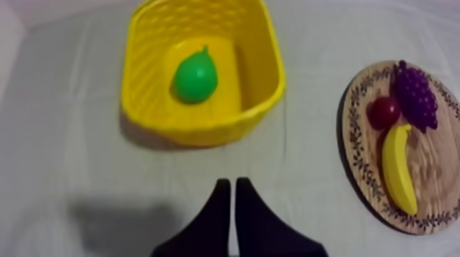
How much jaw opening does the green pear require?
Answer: roughly 6 cm
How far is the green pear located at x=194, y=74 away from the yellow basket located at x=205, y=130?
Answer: roughly 12 cm
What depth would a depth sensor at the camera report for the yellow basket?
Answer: roughly 28 cm
